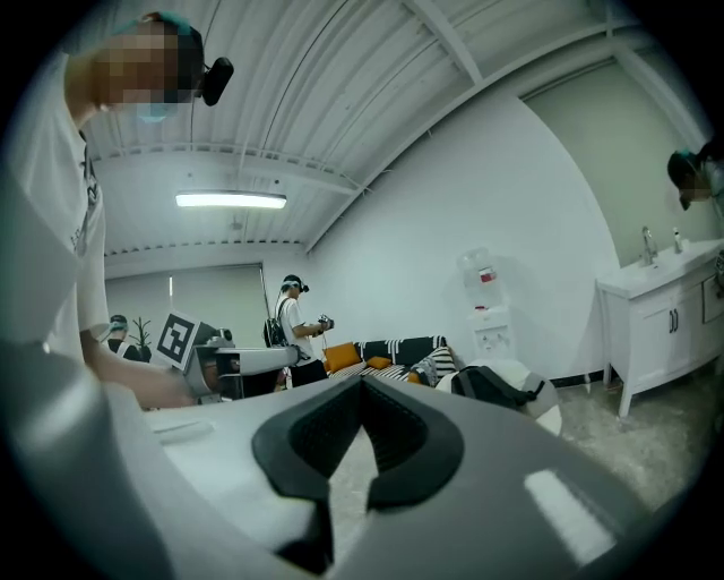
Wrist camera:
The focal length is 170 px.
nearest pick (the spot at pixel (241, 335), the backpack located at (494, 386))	backpack located at (494, 386)
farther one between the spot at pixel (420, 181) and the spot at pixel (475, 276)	spot at pixel (420, 181)
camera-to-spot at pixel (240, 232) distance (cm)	251
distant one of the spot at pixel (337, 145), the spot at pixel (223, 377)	spot at pixel (337, 145)
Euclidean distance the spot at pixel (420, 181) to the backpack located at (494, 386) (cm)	196
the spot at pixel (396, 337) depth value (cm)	215
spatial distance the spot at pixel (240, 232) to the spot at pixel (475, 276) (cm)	337
